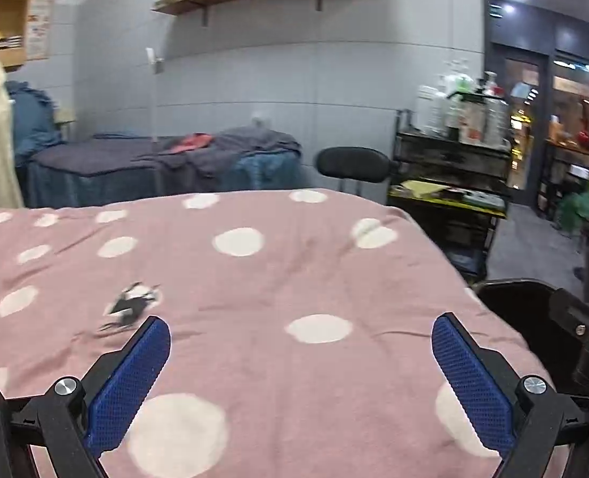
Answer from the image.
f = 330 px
Q: How far into the scene is pixel (525,372), counting from the camera, in cm? No need to be exact. Write numbers in words.
A: twenty centimetres
Q: Which is closer: pixel (420,457), pixel (48,103)?
A: pixel (420,457)
Q: What's the distance between pixel (525,372) and pixel (48,103), in cm? No need to be exact. Write numbers in words.
A: three hundred seven centimetres
Q: What's the depth of pixel (481,62) in this frame, in cm? No need to be exact. Write numbers in words.
A: one hundred four centimetres
Q: Which one is closer to the lens, pixel (372,323) or pixel (56,116), in this image?
A: pixel (372,323)
